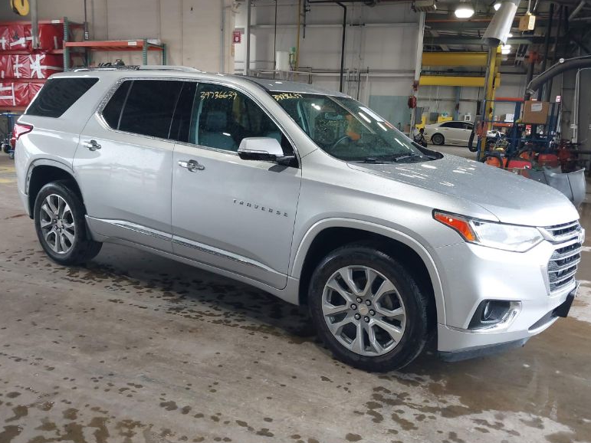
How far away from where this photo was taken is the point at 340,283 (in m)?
2.96

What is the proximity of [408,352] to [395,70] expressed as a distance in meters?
15.1

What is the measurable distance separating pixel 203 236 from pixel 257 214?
524 millimetres

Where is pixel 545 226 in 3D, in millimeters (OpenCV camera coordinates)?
(1367, 27, 2664)

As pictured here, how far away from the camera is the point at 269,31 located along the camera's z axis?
17.8 m

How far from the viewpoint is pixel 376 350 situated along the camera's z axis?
9.35 ft

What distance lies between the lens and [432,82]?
27880mm

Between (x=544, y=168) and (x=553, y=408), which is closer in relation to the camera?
(x=553, y=408)

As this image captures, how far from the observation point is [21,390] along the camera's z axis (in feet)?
8.44

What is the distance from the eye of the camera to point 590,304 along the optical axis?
4.23 metres

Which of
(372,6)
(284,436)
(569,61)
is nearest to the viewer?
(284,436)

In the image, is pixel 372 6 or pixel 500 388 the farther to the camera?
pixel 372 6

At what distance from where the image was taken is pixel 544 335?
3610 mm

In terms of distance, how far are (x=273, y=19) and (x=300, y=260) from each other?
1661cm

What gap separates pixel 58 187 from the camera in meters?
4.26

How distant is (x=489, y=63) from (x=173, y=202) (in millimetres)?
10283

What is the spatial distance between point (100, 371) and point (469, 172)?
262 centimetres

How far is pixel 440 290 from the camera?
8.42ft

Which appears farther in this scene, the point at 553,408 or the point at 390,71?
the point at 390,71

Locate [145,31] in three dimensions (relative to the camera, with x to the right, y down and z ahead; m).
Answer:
(-4.32, -5.46, 13.85)

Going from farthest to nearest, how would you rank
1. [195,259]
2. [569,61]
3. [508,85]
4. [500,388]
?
[508,85], [569,61], [195,259], [500,388]

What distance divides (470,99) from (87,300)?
32979 millimetres

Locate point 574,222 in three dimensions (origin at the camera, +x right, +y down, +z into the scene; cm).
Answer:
(168, 1, 294)
